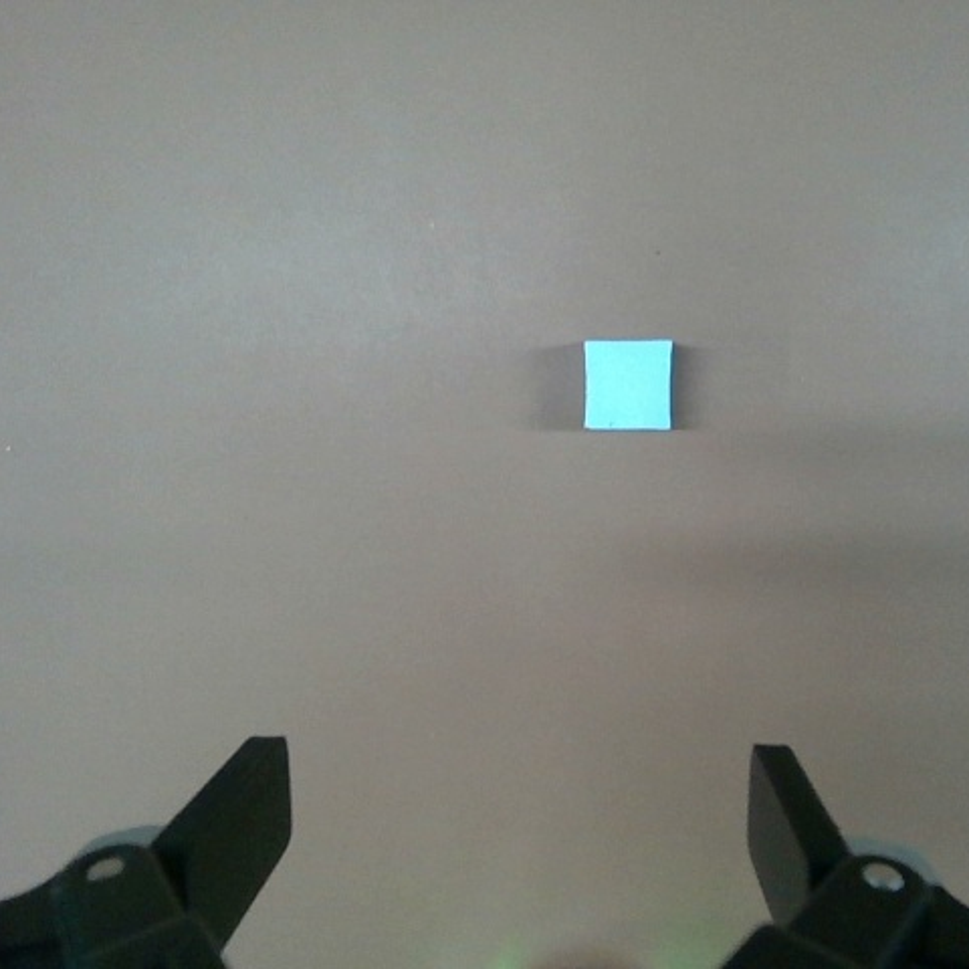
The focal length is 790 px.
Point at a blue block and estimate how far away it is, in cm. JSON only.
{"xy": [628, 372], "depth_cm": 53.4}
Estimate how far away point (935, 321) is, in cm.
57.2
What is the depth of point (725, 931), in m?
0.666
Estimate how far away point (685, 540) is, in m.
0.609
